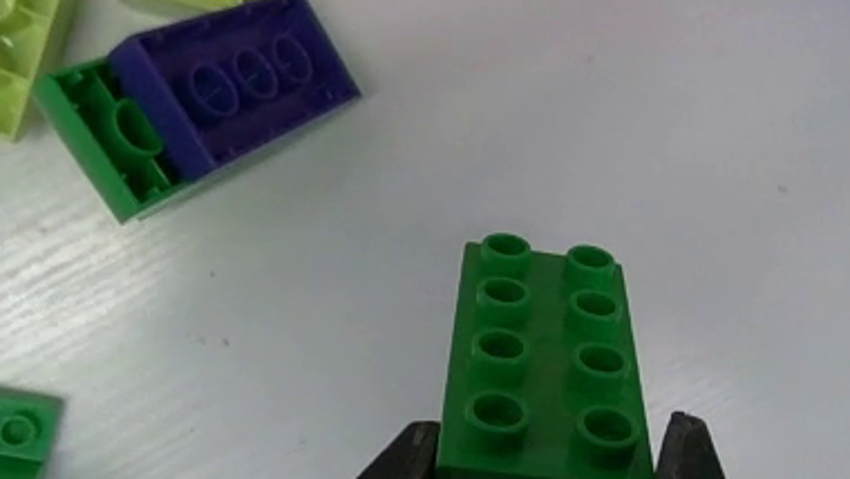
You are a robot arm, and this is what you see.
**Question:** Tell me the width of the dark blue lego located at 233,79 in the real world. Measure in cm. No need to be exact. Don't use digits.
**Answer:** Three centimetres.

